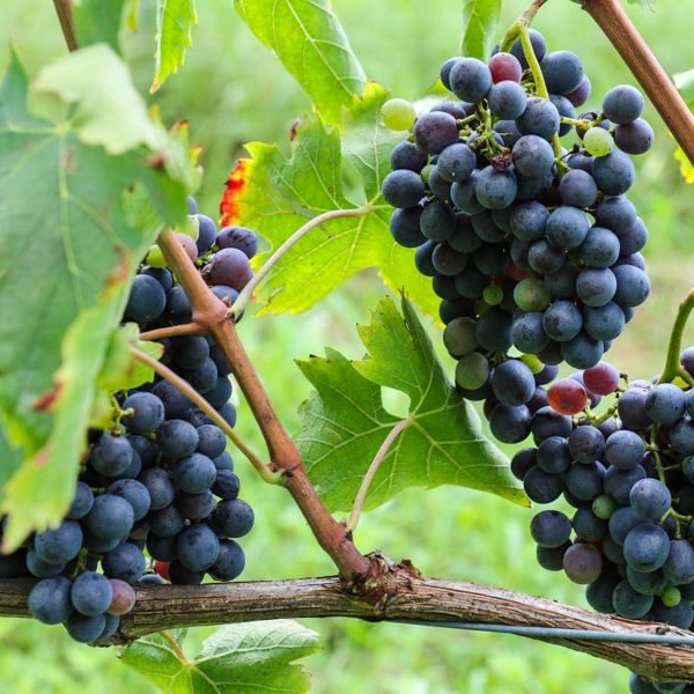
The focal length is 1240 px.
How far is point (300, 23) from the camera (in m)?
0.552
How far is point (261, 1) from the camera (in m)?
0.554
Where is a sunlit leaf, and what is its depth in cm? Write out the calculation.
Position in the image: (369, 423)
Endpoints: (300, 363), (524, 504)
Size in the image = √((524 - 300)² + (504 - 363)²) = 265 px
Physical size ≈ 11.5 cm
Depth = focal length × physical size / size in the image = 1240 × 11.5 / 265 = 53.8 cm
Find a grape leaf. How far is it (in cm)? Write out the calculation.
Position in the image: (316, 193)
Endpoints: (309, 117), (337, 286)
Size in the image = √((337 - 309)² + (286 - 117)²) = 171 px
Physical size ≈ 7.7 cm
Depth = focal length × physical size / size in the image = 1240 × 7.7 / 171 = 55.8 cm
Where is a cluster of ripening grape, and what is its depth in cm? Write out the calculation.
Position in the image: (521, 218)
Endpoints: (514, 48), (528, 419)
Size in the image = √((528 - 514)² + (419 - 48)²) = 371 px
Physical size ≈ 14.1 cm
Depth = focal length × physical size / size in the image = 1240 × 14.1 / 371 = 47.1 cm
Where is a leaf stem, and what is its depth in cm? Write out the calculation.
Position in the image: (208, 412)
Endpoints: (130, 347), (280, 480)
Size in the image = √((280 - 130)² + (480 - 347)²) = 200 px
Physical size ≈ 7.0 cm
Depth = focal length × physical size / size in the image = 1240 × 7.0 / 200 = 43.4 cm
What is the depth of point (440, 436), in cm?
54.4
